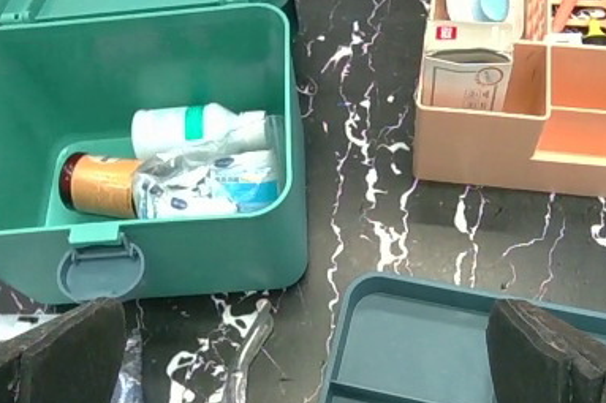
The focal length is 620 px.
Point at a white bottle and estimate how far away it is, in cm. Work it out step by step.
Position in the image: (163, 130)
Endpoints: (131, 134), (265, 125)
Apparent span = √((265 - 131)² + (134 - 125)²) = 134 px
Actual span ≈ 9.9 cm
Distance = focal length · actual span / apparent span = 620 · 9.9 / 134 = 45.8 cm
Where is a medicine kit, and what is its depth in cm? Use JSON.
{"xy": [124, 13], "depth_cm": 41.1}
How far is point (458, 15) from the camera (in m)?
0.511
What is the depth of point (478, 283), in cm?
43.9
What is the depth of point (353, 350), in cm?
42.3
